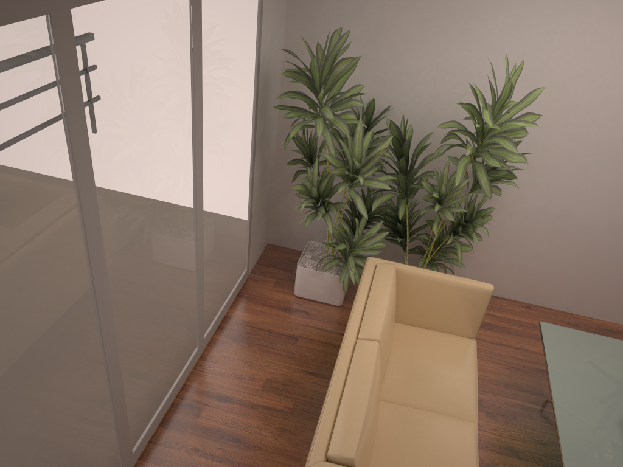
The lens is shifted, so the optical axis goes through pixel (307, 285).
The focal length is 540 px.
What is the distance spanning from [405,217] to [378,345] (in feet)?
5.33

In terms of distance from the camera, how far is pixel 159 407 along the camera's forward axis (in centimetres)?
327

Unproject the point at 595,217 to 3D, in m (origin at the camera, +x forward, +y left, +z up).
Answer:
(4.25, -2.28, 0.54)

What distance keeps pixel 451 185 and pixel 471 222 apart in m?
0.36

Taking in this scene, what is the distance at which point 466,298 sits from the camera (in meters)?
3.59

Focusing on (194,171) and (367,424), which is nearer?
(367,424)

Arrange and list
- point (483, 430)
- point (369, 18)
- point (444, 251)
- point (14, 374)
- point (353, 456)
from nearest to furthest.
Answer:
point (14, 374), point (353, 456), point (483, 430), point (369, 18), point (444, 251)

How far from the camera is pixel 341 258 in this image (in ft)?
14.9

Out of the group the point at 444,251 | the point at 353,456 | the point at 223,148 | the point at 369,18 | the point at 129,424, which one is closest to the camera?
the point at 353,456

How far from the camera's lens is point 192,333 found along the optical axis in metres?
3.56

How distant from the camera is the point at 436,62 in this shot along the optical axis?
3.90m

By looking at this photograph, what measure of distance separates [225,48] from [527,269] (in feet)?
10.2

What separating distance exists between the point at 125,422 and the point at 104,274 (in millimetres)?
958

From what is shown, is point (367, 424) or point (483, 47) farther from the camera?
point (483, 47)

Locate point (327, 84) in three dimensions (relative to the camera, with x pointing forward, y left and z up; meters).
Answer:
(3.50, -0.13, 1.31)

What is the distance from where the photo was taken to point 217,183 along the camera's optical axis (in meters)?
3.36

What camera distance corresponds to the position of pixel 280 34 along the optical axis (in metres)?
3.95

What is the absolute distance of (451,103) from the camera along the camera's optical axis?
403 cm

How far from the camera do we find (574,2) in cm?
349

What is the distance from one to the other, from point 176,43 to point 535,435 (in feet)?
10.5

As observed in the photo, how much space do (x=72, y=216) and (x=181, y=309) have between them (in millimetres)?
1380

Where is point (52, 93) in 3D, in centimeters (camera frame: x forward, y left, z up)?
(169, 80, 60)

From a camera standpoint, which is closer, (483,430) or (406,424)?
(406,424)
